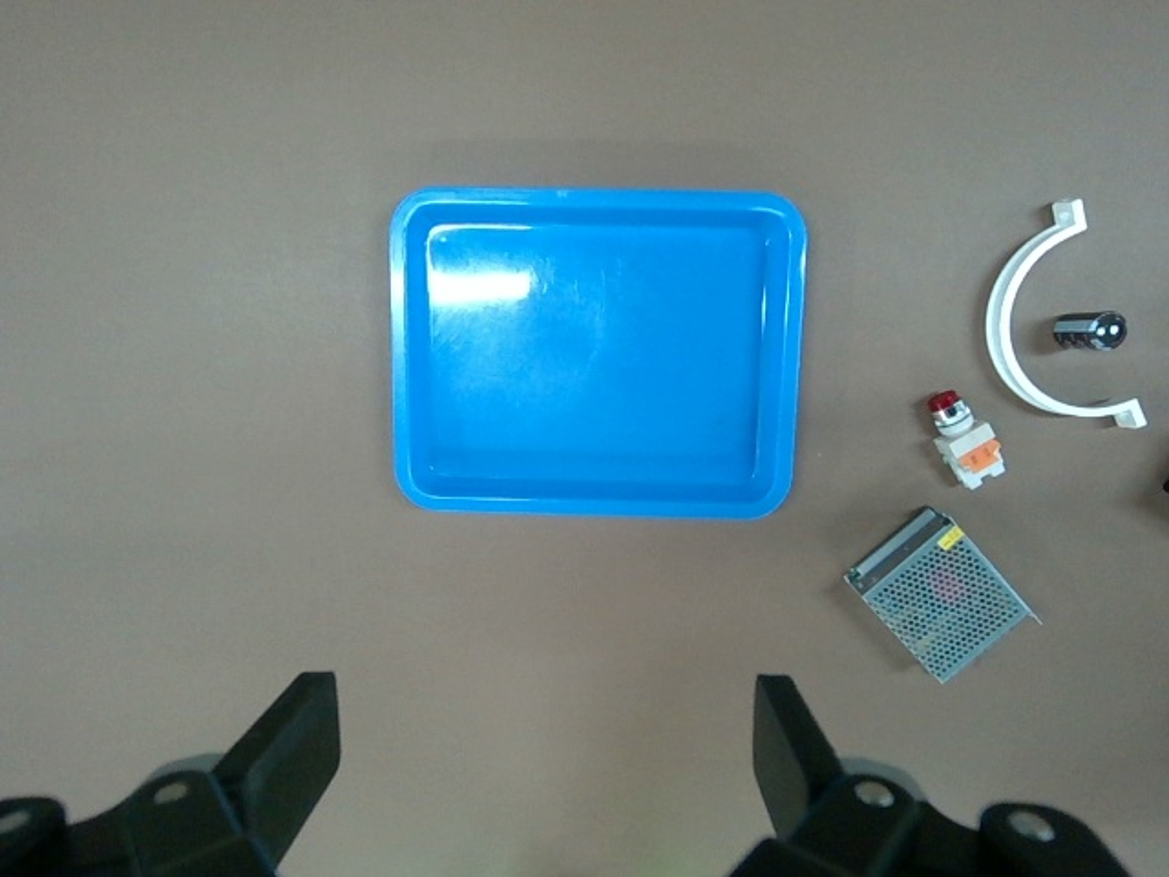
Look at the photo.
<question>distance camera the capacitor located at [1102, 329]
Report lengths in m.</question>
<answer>0.544 metres</answer>
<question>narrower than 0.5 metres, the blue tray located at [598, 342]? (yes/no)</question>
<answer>yes</answer>
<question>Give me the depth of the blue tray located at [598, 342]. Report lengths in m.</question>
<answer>0.605 metres</answer>
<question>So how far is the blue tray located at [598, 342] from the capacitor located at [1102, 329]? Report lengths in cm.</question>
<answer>39.5 centimetres</answer>
